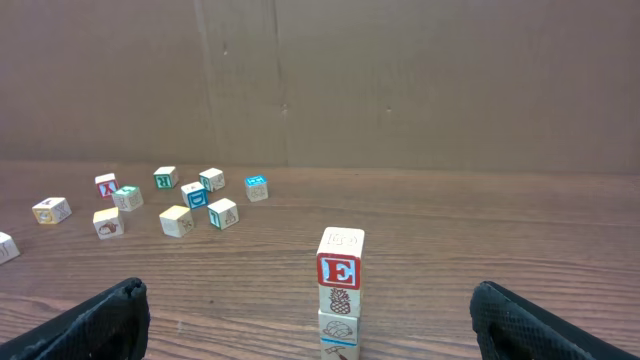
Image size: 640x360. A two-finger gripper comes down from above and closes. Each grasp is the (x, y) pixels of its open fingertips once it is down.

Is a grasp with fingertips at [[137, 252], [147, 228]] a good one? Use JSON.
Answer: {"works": false, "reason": "misses"}

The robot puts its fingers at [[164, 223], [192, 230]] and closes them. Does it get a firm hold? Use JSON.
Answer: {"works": true}

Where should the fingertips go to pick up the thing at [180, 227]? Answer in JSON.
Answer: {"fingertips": [[155, 235], [195, 216]]}

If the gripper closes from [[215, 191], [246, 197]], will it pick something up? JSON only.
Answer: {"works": false, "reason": "finger_hits_object"}

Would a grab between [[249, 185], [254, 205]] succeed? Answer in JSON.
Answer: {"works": true}

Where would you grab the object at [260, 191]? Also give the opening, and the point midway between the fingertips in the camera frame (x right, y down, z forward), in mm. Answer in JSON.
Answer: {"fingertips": [[241, 196], [273, 191]], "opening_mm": 54, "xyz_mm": [-97, 26, 535]}

